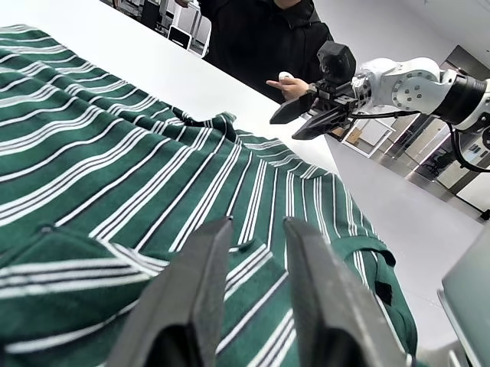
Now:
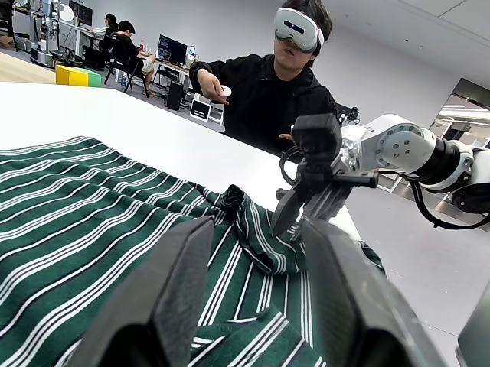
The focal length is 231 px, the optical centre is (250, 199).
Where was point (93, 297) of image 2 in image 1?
[33, 207]
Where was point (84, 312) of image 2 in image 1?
[18, 222]
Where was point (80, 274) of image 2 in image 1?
[14, 180]
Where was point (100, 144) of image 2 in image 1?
[49, 39]
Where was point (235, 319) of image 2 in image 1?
hidden
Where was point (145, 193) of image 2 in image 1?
[105, 101]
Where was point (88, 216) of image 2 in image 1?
[28, 115]
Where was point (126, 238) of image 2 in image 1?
[79, 147]
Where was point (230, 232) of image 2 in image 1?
[210, 161]
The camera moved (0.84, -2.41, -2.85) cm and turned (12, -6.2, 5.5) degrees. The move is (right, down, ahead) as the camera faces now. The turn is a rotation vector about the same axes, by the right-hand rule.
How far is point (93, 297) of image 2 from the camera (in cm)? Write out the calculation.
Match in image 1: (33, 207)
Lens distortion: small
Corrected for the turn = (33, 207) rotated by (-12, 6.2, -5.5) degrees = (73, 272)
Disparity in y = 272 - 297 = -25 px
Pixels from centre = 272 - 199 = 73 px
Depth = (focal length * move down - pixels from centre * move ahead) / disparity = (231 * (-2.41) - 73 * (-2.85)) / (-25) = (-556.71 - (-208.05)) / (-25) = -348.66 / (-25) = 13.9 cm
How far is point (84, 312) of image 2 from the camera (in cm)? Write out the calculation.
Match in image 1: (18, 222)
Lens distortion: small
Corrected for the turn = (18, 222) rotated by (-12, 6.2, -5.5) degrees = (59, 288)
Disparity in x = 59 - 84 = -25 px
Pixels from centre = 59 - 250 = -191 px
Depth = (focal length * move right - pixels from centre * move ahead) / disparity = (231 * 0.84 - (-191) * (-2.85)) / (-25) = (194.04 - 544.35) / (-25) = -350.31 / (-25) = 14.0 cm
